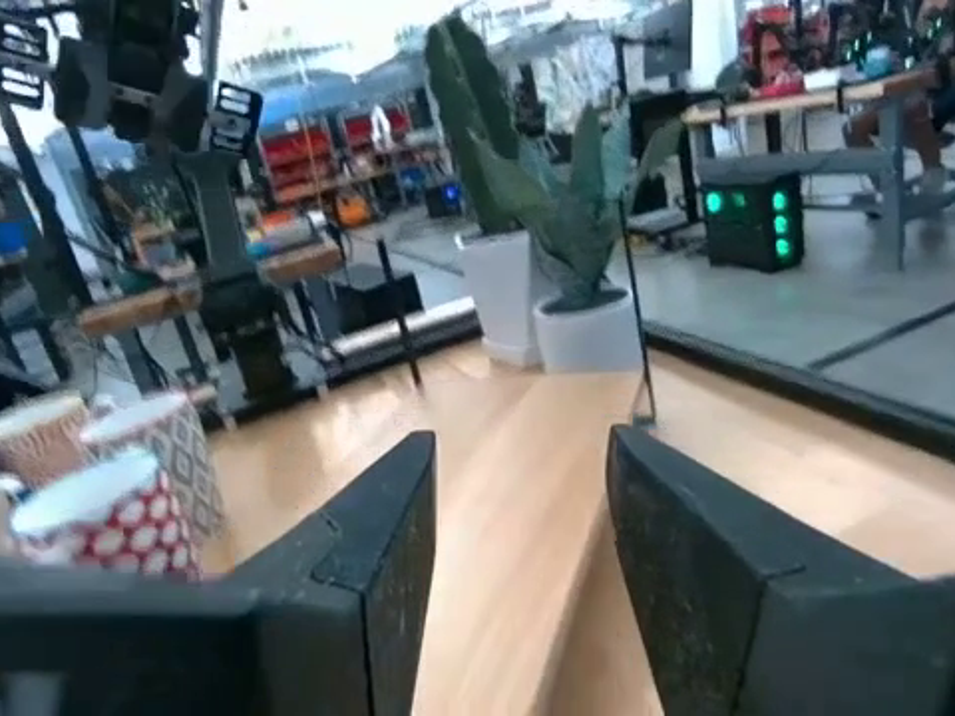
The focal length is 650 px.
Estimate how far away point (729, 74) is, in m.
3.266
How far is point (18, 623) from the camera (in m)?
0.035
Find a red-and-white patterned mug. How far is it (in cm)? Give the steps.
Pixel: (102, 520)
Opposite edges: (29, 498), (183, 516)
Size in pixels = √((183 - 29)² + (516 - 498)²) = 155 px
Actual size ≈ 8.3 cm
Distance = focal length · actual size / size in pixels = 650 · 8.3 / 155 = 34.8 cm
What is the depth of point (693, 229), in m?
3.703
